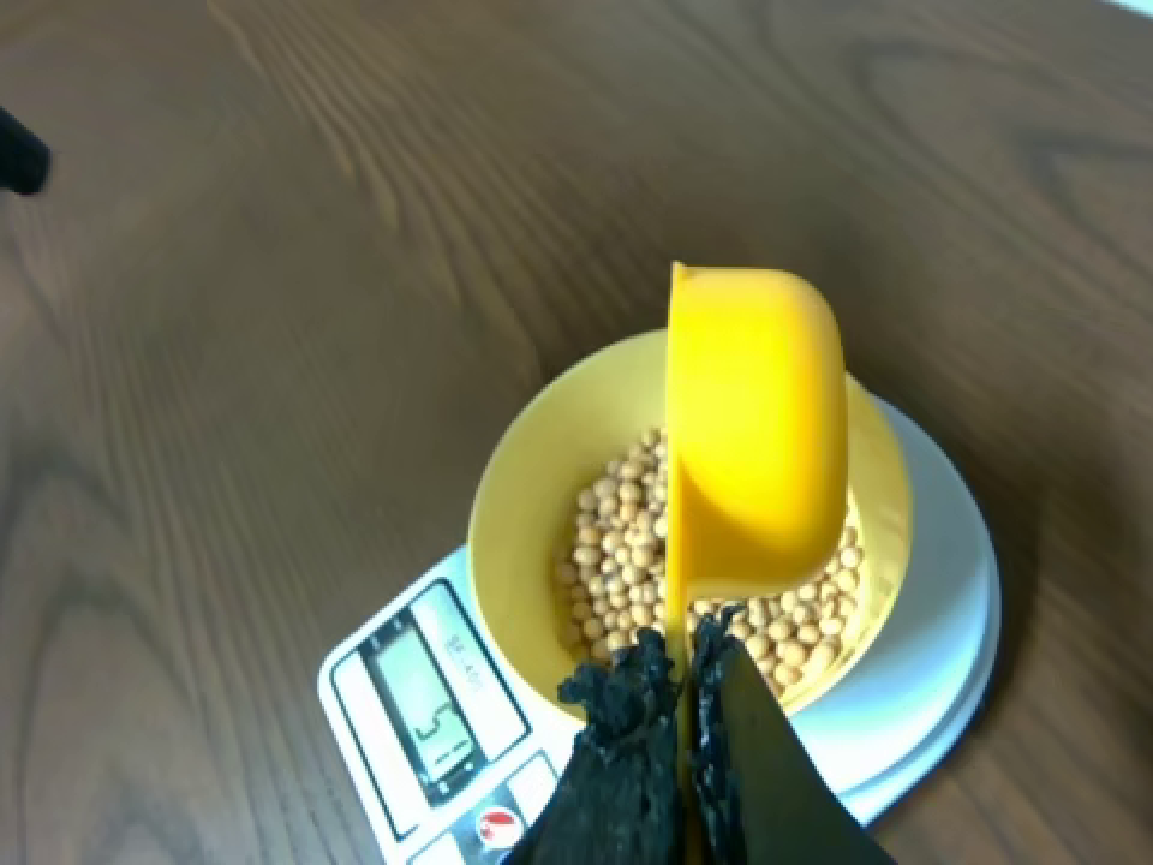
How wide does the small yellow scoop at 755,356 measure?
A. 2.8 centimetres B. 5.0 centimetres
A
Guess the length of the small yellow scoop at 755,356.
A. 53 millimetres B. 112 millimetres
A
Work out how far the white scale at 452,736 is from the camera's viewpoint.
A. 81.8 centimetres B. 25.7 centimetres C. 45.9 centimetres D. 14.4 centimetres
B
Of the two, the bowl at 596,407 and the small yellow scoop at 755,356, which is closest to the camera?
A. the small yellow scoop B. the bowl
A
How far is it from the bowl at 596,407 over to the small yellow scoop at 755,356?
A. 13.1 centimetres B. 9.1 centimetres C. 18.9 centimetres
A
